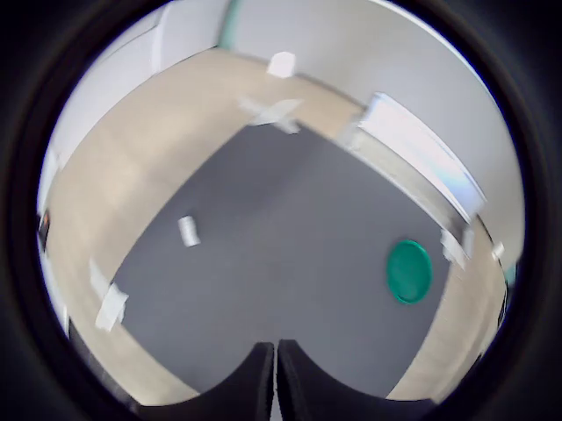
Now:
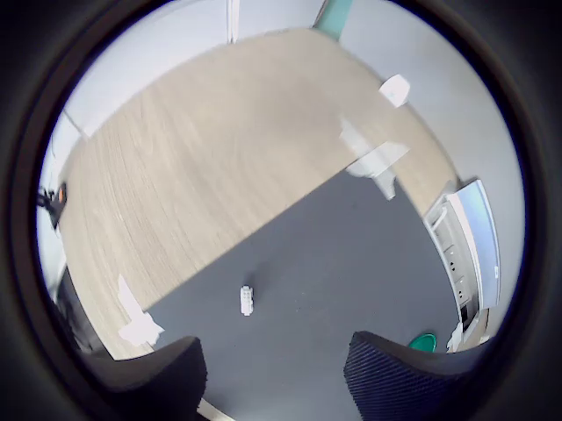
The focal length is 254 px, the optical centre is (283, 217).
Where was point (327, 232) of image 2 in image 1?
[245, 165]
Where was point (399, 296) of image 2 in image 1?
[339, 204]
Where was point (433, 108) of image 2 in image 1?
[317, 62]
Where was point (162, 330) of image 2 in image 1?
[127, 296]
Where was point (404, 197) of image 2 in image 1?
[307, 130]
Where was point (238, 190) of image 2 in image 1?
[170, 158]
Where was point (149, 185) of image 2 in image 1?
[108, 178]
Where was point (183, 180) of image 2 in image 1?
[131, 165]
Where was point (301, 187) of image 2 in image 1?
[216, 142]
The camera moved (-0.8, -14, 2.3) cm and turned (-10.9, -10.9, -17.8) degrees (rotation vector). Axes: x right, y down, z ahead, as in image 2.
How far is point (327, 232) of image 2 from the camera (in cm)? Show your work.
In image 1: (245, 165)
Lens distortion: small
With the camera's turn undone = (245, 165) rotated by (10.9, 10.9, 17.8) degrees = (319, 111)
Disparity in y = 111 - 232 = -121 px
Pixels from centre = 111 - 217 = -106 px
Depth = (focal length × move down - pixels from centre × move ahead) / disparity = (254 × (-14) - (-106) × 2.3) / (-121) = (-3556 - (-243.8)) / (-121) = -3312.2 / (-121) = 27.4 cm
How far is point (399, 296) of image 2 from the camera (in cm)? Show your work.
In image 1: (339, 204)
Lens distortion: too large to triangulate
Depth by eye ≈ 26.0 cm
